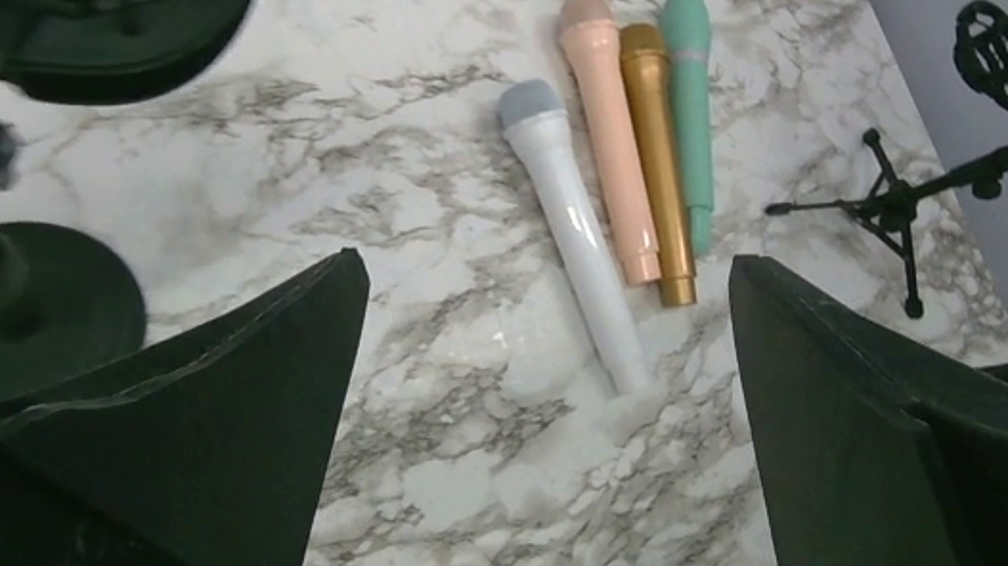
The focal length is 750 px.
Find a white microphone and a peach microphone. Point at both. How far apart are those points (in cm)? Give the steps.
White microphone: at (534, 125), depth ≈ 53.4 cm
Peach microphone: at (590, 29), depth ≈ 59.0 cm
Offset across the image ≈ 8.9 cm
Depth offset = 59.0 - 53.4 = 5.6 cm
Straight-line distance = √(offset across the image² + depth offset²) = √(8.9² + 5.6²) = 10.5 cm
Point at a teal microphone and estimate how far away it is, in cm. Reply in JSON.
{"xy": [683, 20], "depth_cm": 65.6}
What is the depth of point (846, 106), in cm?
79.5
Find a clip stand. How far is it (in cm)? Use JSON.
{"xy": [997, 62], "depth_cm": 59.9}
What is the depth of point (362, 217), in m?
0.49
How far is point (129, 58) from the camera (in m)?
0.17
